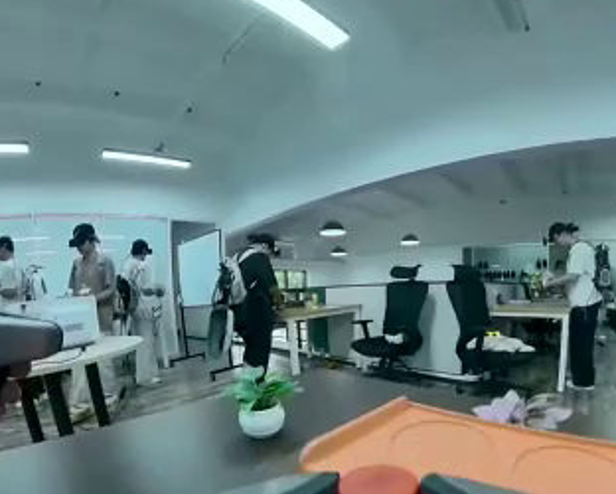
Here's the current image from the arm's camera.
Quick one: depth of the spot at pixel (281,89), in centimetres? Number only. 394.2
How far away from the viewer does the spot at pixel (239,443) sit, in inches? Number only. 14.8
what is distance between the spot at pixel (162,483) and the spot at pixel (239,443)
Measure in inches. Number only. 4.7
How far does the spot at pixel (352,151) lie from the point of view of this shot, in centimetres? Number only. 361.8
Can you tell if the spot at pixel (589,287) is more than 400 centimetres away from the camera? no
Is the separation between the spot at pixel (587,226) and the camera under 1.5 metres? no
